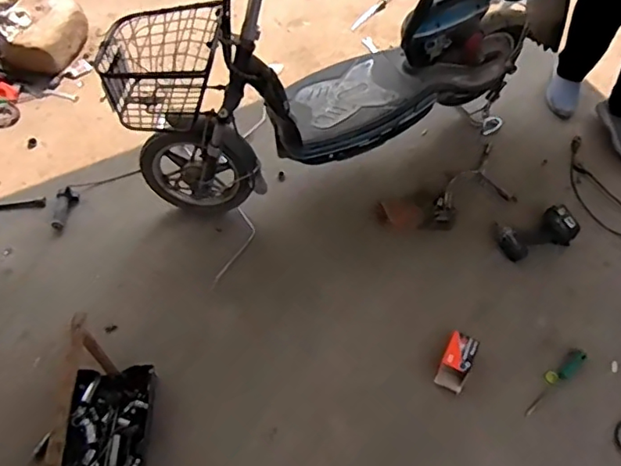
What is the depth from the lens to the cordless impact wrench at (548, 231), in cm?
164.6
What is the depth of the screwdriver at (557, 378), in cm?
147.0
